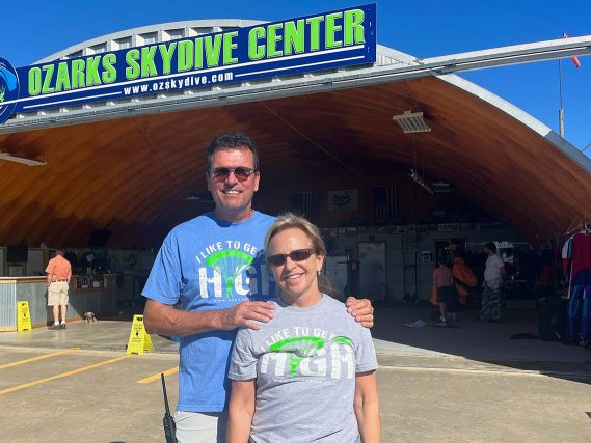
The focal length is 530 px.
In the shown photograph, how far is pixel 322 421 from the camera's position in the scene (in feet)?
6.71

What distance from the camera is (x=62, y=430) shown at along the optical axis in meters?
5.15

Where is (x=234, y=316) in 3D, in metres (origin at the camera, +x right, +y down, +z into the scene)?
(-0.24, 0.38, 2.08)

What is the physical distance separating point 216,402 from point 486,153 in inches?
407

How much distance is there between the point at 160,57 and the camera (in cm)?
934

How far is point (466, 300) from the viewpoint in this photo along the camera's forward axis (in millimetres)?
17526

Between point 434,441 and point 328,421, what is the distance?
127 inches

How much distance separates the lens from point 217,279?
2.33 m

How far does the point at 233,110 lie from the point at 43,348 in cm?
633

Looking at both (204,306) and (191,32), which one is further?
(191,32)

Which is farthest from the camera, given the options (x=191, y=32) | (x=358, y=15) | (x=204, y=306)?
(x=191, y=32)

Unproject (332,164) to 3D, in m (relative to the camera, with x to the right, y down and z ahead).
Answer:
(1.36, -2.09, 19.38)

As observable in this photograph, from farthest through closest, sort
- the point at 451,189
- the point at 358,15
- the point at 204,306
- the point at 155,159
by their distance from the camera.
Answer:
the point at 451,189 > the point at 155,159 > the point at 358,15 > the point at 204,306

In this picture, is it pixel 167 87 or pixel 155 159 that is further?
pixel 155 159

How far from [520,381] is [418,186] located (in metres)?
14.1

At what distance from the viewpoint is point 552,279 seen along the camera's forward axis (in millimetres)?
14704

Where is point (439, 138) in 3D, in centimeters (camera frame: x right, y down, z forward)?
(330, -190, 1219)

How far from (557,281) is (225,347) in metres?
13.5

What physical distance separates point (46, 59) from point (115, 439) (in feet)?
28.8

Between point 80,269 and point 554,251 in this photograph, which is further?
point 80,269

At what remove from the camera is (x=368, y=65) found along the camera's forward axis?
817cm

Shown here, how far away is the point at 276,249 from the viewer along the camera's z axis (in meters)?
2.18

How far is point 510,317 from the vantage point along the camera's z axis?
14.6 meters
